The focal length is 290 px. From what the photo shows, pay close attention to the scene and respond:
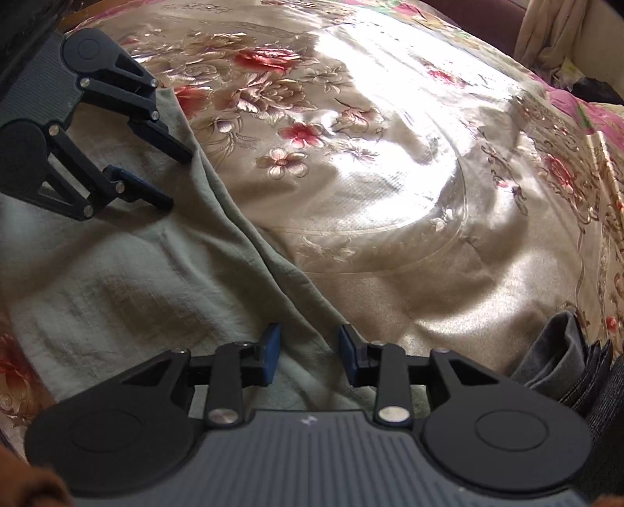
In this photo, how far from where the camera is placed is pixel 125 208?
18.2cm

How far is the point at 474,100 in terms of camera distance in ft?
1.196

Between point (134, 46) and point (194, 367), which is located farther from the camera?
point (134, 46)

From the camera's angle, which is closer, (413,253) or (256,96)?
(413,253)

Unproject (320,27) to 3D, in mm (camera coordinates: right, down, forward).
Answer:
(22, -431, 404)

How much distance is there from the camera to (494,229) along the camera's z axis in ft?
0.746

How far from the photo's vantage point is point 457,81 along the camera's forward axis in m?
0.388

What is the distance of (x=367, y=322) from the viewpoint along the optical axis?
17.3cm

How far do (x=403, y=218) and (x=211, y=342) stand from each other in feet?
0.506

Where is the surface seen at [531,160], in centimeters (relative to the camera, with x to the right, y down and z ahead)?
(32.8, -15.0, 31.4)

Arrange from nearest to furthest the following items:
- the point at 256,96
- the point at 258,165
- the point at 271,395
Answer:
the point at 271,395 → the point at 258,165 → the point at 256,96

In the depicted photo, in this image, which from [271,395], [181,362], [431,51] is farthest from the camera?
[431,51]

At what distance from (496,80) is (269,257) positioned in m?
0.607

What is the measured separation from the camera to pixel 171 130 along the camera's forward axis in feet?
0.691

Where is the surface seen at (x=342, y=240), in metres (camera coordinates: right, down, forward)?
(0.022, -0.014, 0.188)

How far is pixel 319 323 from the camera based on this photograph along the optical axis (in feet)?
0.462

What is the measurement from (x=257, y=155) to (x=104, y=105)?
130 millimetres

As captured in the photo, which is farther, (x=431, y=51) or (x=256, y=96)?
(x=431, y=51)

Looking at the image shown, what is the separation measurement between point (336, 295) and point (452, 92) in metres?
0.408

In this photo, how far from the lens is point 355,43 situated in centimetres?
38.7

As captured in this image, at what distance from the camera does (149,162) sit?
0.654 ft

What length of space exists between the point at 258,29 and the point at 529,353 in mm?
580

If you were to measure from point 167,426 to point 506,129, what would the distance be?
510 mm
